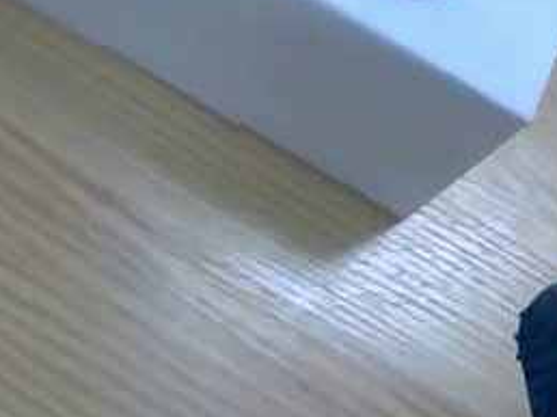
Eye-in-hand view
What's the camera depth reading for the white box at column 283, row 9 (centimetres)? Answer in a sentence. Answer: It's roughly 21.5cm from the lens.
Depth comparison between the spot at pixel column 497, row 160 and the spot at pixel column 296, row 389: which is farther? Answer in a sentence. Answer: The spot at pixel column 497, row 160 is the more distant one.
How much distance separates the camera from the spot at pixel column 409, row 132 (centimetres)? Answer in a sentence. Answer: The camera is 23.8cm from the spot at pixel column 409, row 132.
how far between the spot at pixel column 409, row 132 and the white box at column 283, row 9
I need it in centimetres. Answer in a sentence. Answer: The distance is about 5.0cm.
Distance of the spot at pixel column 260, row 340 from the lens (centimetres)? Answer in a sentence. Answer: The spot at pixel column 260, row 340 sits about 25.8cm away.
